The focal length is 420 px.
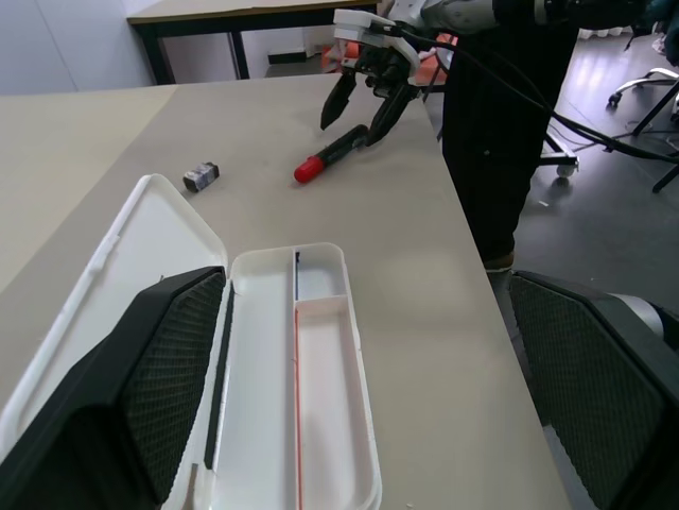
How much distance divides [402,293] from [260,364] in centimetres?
10.7

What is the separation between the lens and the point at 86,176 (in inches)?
18.66

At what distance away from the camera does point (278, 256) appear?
1.087ft

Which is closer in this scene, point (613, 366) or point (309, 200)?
point (613, 366)

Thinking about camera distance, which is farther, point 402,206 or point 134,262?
point 402,206

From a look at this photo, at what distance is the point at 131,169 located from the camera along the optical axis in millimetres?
480

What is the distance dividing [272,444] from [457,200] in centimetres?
26.6

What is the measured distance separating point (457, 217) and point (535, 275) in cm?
27.4

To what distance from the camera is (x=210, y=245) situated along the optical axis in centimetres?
29.8

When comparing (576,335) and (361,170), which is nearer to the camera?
(576,335)

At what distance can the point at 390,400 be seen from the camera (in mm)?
226

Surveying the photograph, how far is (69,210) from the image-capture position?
42.1 cm

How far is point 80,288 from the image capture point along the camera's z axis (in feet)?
0.574

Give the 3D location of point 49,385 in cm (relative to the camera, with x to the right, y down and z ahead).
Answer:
(-10.5, 4.7, 15.1)

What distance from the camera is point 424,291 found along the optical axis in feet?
0.957

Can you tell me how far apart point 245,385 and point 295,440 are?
47 mm

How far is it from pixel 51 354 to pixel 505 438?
8.05 inches

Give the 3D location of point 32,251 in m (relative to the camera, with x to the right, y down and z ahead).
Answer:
(-0.276, -0.006, 0.373)

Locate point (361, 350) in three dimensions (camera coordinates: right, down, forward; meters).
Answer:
(0.013, 0.056, 0.253)

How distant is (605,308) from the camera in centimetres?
7.3

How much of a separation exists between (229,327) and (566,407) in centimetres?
23.0

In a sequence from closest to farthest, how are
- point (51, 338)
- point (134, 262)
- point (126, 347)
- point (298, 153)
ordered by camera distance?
point (126, 347)
point (51, 338)
point (134, 262)
point (298, 153)

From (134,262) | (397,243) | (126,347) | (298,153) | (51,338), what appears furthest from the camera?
(298,153)
